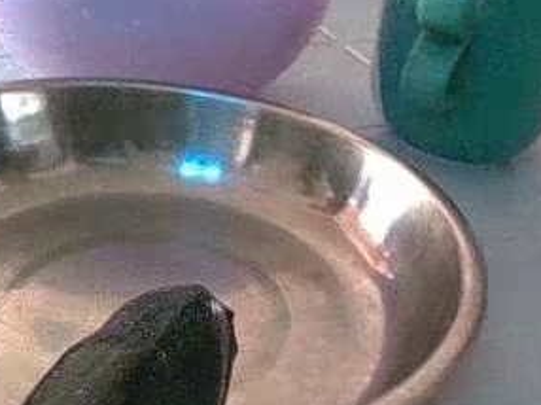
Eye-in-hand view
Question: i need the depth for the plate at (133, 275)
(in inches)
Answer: 8.1

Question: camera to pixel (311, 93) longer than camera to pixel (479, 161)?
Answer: Yes

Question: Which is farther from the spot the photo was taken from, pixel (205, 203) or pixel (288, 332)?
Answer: pixel (205, 203)

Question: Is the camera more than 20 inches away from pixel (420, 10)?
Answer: No

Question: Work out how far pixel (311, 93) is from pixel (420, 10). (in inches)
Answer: 3.5

